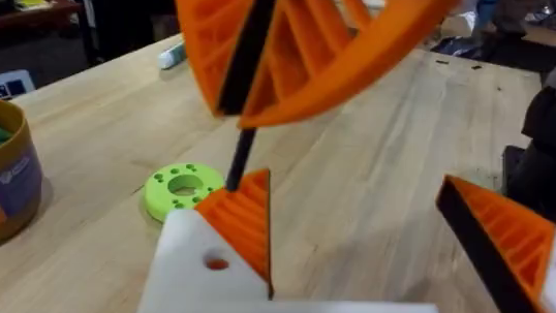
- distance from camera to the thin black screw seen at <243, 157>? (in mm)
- I'd say 127 millimetres.
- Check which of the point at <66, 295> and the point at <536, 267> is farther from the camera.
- The point at <66, 295> is further.
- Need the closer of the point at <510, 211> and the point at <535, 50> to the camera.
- The point at <510, 211> is closer to the camera.
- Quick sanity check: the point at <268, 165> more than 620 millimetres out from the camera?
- No
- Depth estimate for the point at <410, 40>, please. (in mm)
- About 100 millimetres from the camera.
